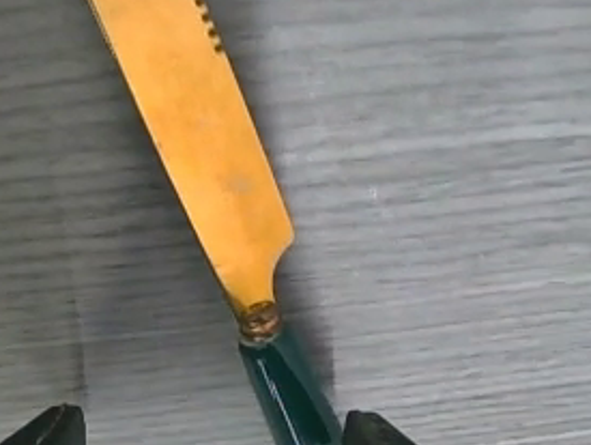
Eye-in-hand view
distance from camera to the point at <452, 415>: 16.7 centimetres
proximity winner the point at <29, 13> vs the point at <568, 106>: the point at <29, 13>
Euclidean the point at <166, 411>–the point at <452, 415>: 5.7 centimetres
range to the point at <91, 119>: 13.2 centimetres
